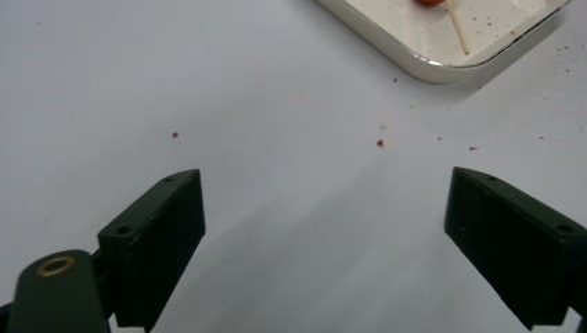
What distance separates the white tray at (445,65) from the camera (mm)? The white tray at (445,65) sits about 151 mm away.
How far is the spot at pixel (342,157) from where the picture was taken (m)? Approximately 0.15 m.
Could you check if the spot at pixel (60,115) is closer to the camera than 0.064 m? nope
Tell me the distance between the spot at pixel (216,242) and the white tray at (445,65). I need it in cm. approx 14 cm
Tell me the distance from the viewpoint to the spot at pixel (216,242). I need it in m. Depth: 0.12 m.
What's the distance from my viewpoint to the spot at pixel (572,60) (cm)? 18 cm, roughly.
